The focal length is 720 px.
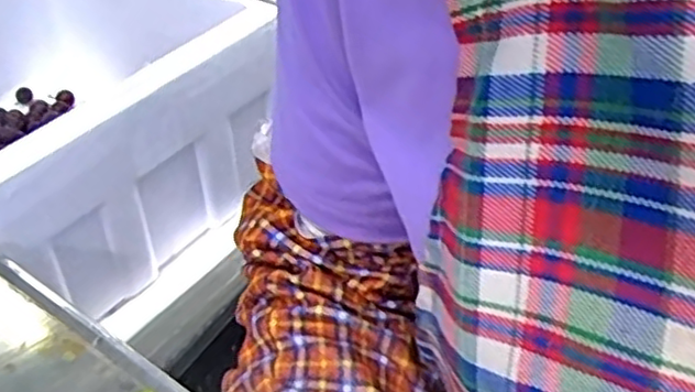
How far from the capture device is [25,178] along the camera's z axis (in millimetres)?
539

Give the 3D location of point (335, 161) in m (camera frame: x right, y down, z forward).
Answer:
(-0.005, -0.013, 0.272)

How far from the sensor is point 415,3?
0.623 ft

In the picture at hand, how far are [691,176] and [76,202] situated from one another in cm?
53.4

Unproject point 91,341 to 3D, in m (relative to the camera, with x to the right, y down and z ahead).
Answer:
(-0.168, 0.096, 0.457)

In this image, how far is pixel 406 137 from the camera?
8.28 inches

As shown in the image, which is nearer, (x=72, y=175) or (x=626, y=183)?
(x=626, y=183)

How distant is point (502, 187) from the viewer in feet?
0.562

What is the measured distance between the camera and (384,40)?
20.2 centimetres

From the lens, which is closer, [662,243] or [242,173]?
[662,243]

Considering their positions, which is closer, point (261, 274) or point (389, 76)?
point (389, 76)

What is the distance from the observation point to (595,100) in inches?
6.17

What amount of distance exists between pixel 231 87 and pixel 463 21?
545 millimetres

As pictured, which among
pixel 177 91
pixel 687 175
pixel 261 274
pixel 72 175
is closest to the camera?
pixel 687 175

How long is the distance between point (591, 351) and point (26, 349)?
1.307 ft

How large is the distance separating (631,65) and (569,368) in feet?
0.216

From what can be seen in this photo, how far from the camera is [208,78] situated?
67.1 cm

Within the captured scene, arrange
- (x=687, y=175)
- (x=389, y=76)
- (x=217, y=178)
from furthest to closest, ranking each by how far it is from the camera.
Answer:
(x=217, y=178)
(x=389, y=76)
(x=687, y=175)

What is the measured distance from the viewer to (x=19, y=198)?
54.0 cm

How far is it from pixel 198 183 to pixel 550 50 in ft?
1.940

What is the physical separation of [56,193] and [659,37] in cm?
51.9

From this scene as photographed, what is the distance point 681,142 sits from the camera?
0.462ft

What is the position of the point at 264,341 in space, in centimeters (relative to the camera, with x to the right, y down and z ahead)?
(-3.6, 6.2, 30.3)
